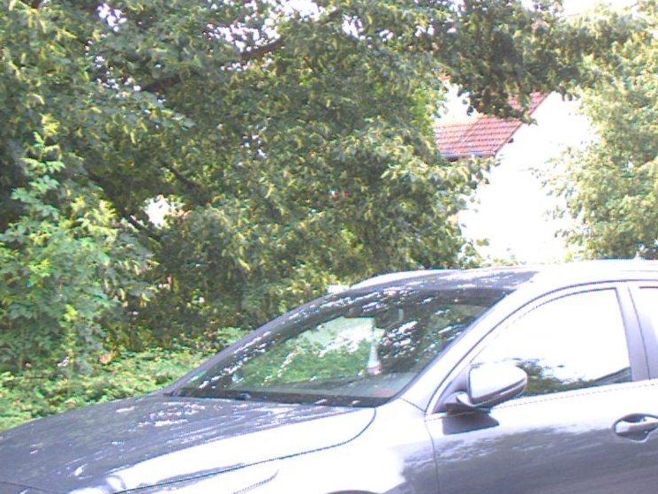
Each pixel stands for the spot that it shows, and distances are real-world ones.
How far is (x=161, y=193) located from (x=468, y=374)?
7316 millimetres

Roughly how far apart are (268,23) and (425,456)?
24.3 feet

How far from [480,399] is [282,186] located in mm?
5306

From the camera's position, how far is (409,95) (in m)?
12.0

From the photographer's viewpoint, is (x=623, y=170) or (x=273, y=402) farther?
(x=623, y=170)

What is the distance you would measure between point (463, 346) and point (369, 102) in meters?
5.99

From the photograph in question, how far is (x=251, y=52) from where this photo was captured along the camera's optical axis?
11052 millimetres

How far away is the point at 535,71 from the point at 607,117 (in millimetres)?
8142

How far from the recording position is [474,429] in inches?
183

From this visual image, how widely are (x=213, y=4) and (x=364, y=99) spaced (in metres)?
1.48

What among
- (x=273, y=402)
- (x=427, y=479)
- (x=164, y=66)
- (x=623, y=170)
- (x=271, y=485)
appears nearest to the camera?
(x=271, y=485)

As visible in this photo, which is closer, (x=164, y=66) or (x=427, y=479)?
(x=427, y=479)

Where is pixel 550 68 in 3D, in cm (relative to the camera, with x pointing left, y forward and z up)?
(-166, 1084, 127)

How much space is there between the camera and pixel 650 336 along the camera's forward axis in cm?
544

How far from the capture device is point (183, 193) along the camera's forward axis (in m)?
12.8

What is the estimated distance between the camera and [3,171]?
9.47 m

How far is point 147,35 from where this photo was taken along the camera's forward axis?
9.23 meters

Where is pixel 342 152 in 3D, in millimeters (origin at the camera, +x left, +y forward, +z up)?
(-88, 9518, 601)

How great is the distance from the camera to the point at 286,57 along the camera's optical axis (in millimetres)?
11598

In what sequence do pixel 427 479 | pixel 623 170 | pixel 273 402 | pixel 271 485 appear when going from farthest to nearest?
1. pixel 623 170
2. pixel 273 402
3. pixel 427 479
4. pixel 271 485

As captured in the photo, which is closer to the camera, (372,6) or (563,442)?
(563,442)

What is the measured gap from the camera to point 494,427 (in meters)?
4.81

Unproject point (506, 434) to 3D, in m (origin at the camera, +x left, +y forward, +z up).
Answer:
(-0.58, 4.75, -0.59)
